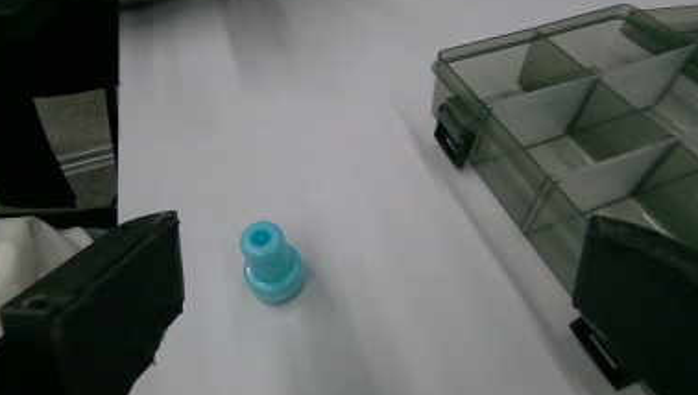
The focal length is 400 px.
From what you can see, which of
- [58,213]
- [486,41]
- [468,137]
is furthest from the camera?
[58,213]

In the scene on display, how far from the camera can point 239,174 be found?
22.8cm

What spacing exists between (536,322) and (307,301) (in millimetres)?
99

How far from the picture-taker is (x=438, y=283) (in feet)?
0.605

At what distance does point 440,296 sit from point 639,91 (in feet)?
0.550

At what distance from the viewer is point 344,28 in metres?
0.314

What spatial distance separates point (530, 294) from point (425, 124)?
115 mm

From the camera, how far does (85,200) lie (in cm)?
91.0

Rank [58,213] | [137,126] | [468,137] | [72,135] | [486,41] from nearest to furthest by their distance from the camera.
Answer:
[468,137], [486,41], [137,126], [58,213], [72,135]

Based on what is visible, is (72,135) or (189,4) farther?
(72,135)

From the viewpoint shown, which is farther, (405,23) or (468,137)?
(405,23)

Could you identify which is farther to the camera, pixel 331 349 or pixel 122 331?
pixel 331 349

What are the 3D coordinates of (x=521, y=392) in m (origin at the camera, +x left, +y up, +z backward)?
(-0.066, -0.075, -0.156)

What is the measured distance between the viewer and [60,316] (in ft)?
0.173

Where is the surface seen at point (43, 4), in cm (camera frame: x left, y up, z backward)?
(19.8, 12.5, -25.1)

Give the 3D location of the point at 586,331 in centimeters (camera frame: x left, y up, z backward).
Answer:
(-9.4, -5.3, -16.2)

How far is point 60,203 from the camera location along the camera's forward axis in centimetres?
43.9

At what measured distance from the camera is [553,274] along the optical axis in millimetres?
185

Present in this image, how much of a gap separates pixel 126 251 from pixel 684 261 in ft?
0.302

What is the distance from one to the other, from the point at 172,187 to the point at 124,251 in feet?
0.552

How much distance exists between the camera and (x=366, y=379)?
16.1cm

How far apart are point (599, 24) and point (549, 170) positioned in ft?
0.339

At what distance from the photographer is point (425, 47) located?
29.5 centimetres
